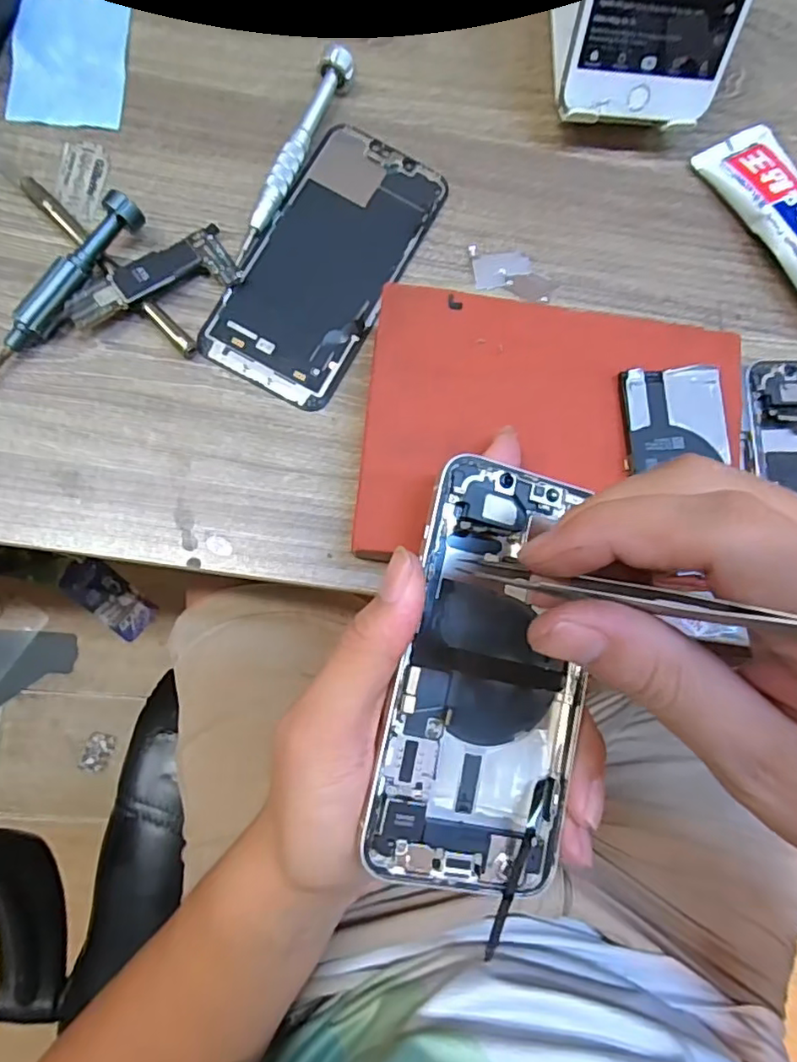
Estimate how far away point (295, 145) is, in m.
0.280
